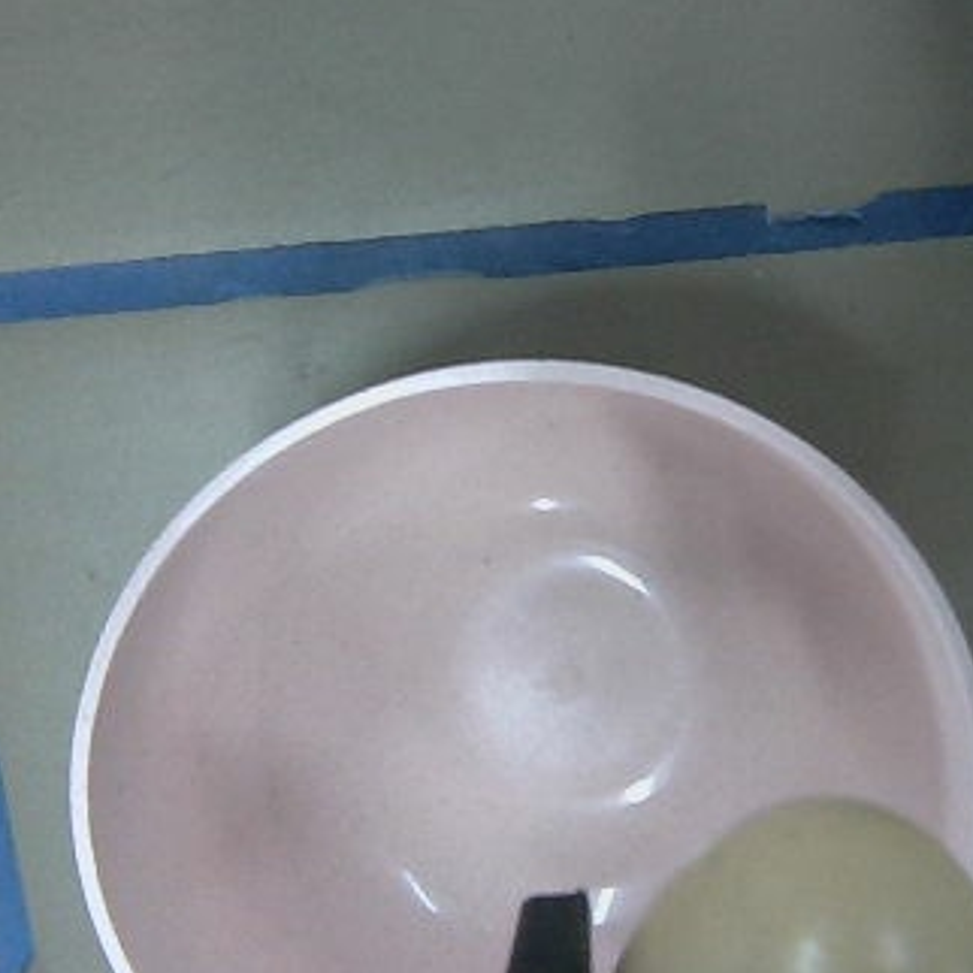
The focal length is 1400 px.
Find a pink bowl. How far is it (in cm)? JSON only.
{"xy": [503, 630], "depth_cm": 28.2}
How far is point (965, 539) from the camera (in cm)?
28.9
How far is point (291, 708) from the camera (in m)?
0.272
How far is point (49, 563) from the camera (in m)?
0.287
